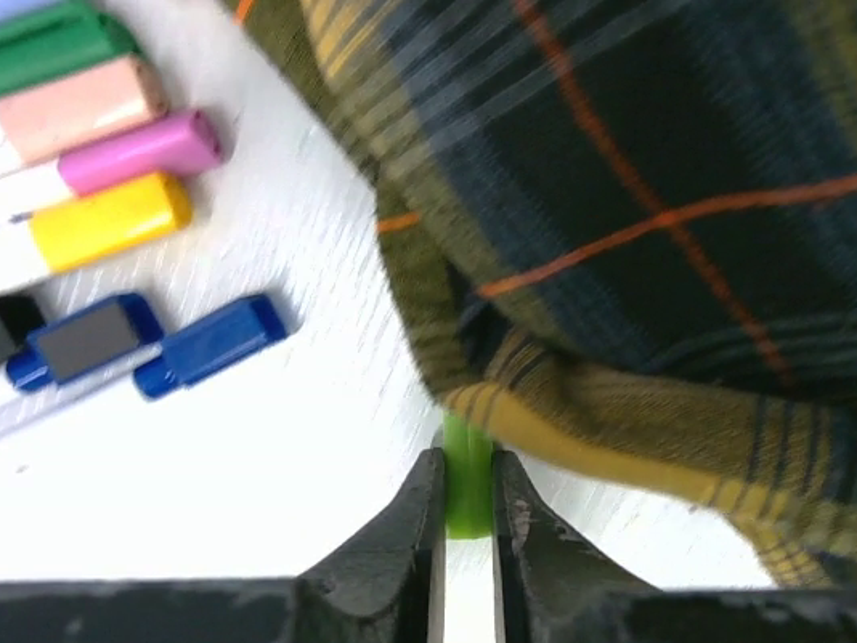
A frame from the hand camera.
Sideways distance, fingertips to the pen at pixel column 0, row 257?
About 98 mm left, I think.
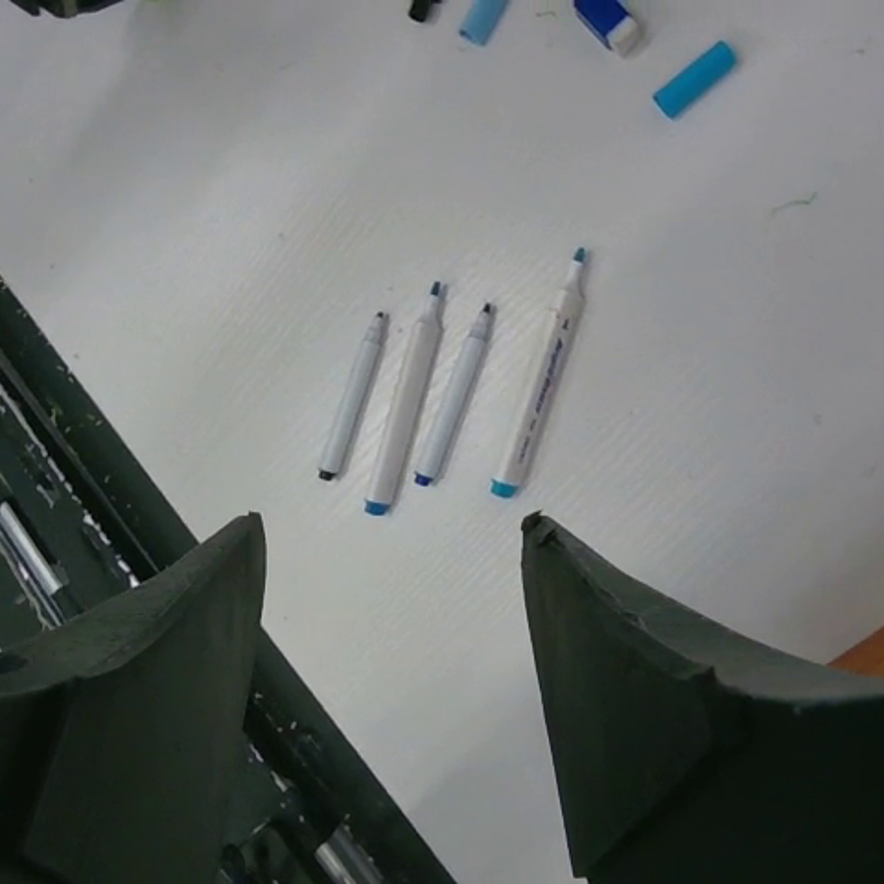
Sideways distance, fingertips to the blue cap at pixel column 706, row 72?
About 123 mm right, I think.
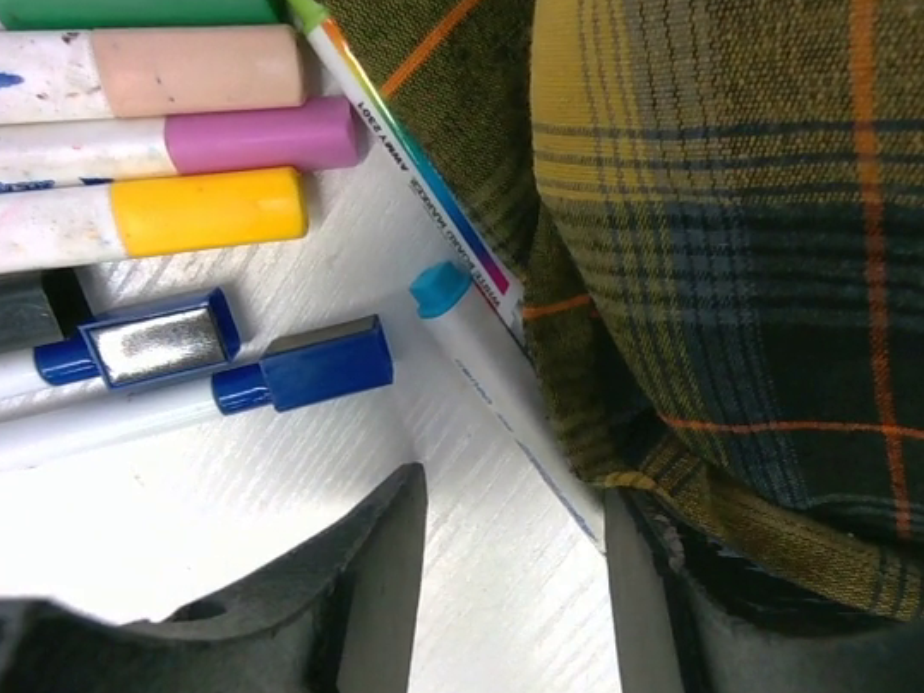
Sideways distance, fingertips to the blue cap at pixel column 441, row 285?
About 13 mm left, I think.
